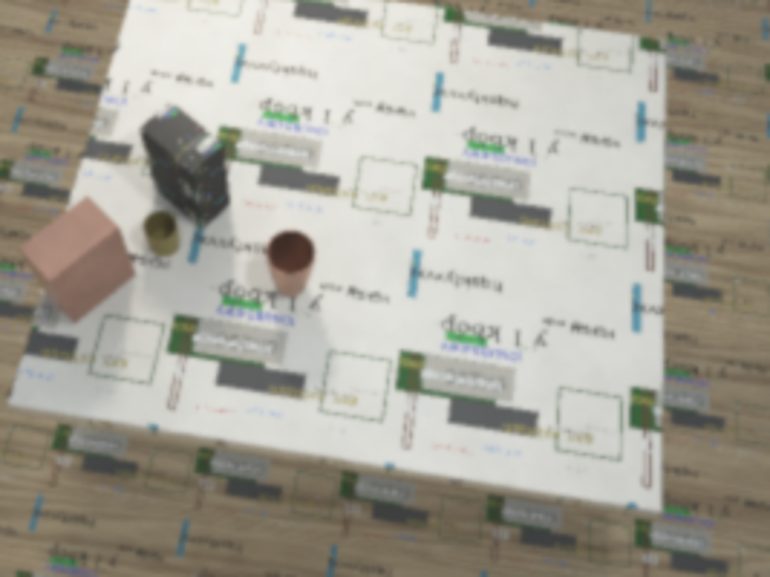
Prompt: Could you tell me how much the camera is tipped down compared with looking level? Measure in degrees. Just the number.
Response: 65

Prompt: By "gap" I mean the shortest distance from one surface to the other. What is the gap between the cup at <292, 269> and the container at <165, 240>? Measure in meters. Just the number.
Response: 0.11

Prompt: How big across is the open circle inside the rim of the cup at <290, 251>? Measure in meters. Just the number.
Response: 0.05

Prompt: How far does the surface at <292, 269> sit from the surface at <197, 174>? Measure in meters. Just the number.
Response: 0.17

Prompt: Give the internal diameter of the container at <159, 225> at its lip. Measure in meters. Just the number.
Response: 0.04

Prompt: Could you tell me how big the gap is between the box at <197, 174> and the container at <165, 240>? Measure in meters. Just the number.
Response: 0.02

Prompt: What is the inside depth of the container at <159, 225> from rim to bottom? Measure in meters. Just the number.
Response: 0.04

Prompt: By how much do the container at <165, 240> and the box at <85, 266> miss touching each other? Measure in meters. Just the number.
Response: 0.03

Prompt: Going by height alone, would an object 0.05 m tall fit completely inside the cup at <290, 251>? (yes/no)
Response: Yes.

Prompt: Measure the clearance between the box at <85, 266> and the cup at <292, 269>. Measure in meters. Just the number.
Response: 0.15

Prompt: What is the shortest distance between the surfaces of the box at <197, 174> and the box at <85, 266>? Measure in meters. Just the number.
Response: 0.09

